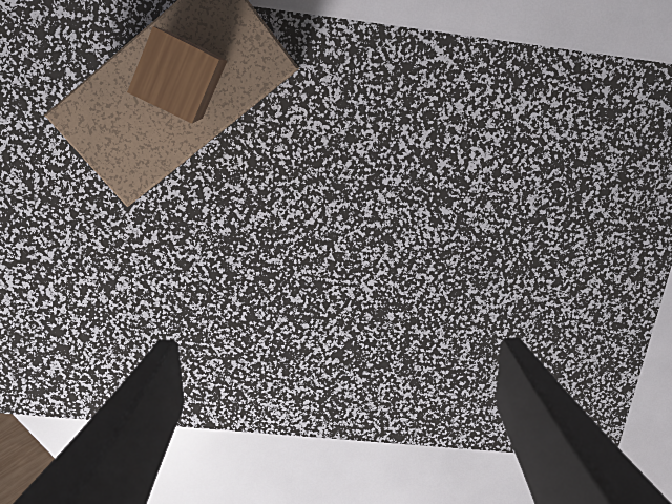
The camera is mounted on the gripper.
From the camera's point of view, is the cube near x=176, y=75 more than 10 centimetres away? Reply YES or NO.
YES
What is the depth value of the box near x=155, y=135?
22.5 centimetres
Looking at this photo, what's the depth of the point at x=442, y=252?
32.0 centimetres
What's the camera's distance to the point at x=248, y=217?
30.9 centimetres
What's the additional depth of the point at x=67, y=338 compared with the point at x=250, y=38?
10.6 centimetres
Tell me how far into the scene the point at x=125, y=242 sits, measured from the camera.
30.9 centimetres
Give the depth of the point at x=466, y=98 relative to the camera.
29.7 centimetres
